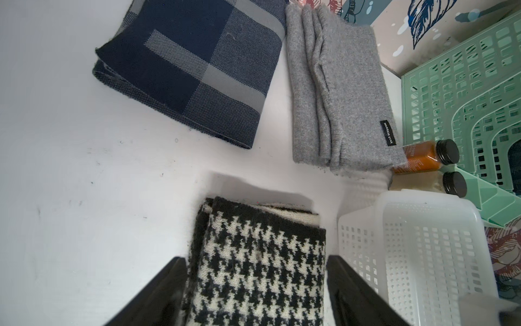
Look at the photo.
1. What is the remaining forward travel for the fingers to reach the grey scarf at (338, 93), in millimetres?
270 millimetres or so.
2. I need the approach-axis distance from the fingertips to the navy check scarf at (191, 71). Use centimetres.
It's 22.5 centimetres.
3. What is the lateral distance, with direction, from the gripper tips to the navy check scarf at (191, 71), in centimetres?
That's 9.4 centimetres left.
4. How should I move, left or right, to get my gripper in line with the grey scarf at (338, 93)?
The grey scarf at (338, 93)? right.
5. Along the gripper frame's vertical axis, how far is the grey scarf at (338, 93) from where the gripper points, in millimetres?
You'd move 41 millimetres up.
